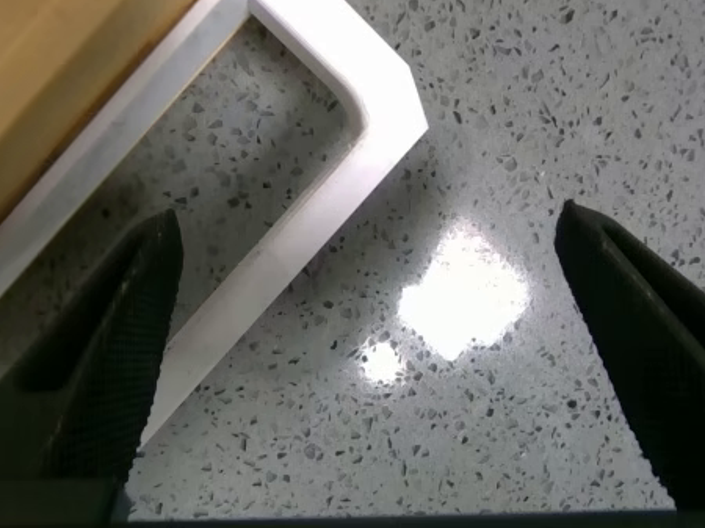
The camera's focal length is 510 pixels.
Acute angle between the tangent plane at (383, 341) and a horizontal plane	0°
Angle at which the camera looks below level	76°
